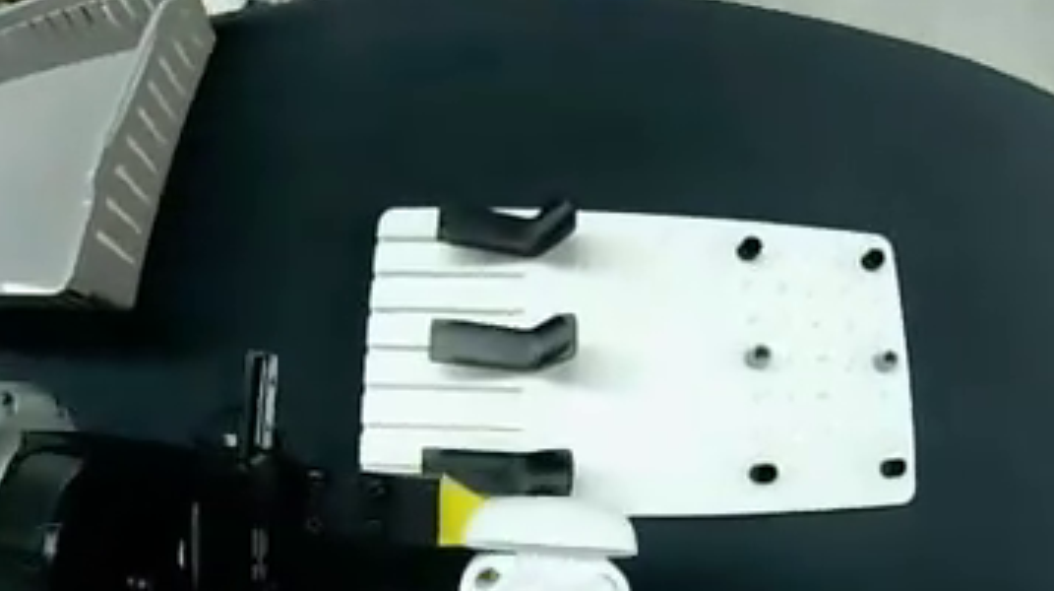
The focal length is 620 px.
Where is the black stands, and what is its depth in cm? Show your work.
Location: (500, 341)
Edge pixels: (429, 348), (576, 341)
Span in pixels = √((576 - 429)² + (348 - 341)²) = 147 px
True span ≈ 6.8 cm
Depth = focal length · true span / span in pixels = 620 · 6.8 / 147 = 28.7 cm
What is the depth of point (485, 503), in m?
0.18
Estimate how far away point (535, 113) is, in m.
0.35
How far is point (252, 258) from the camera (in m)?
0.33
